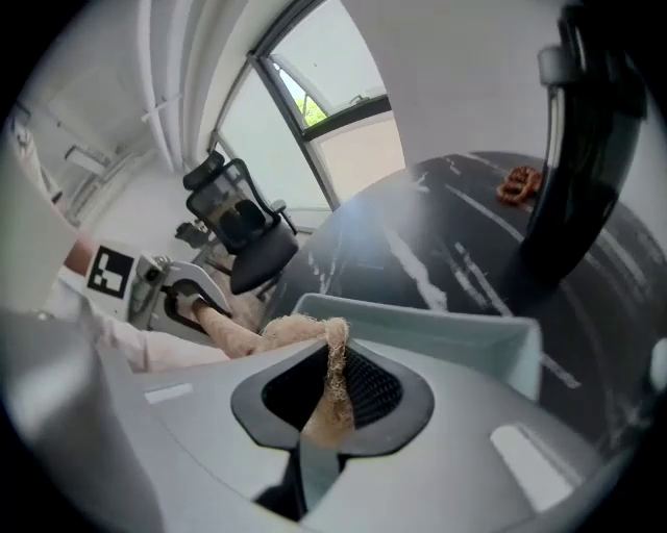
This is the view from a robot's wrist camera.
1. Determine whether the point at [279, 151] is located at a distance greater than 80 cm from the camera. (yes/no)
Yes
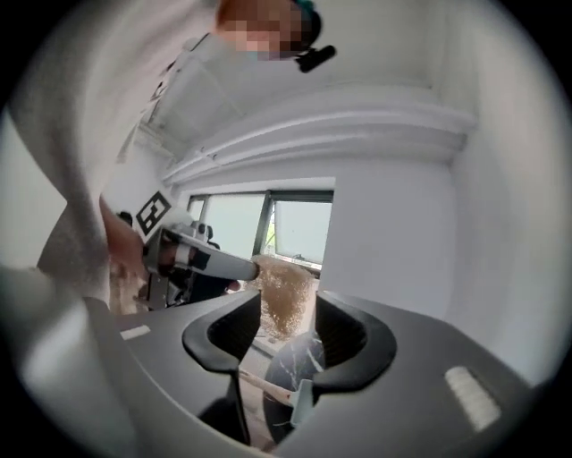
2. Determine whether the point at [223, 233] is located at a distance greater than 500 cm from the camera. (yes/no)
No
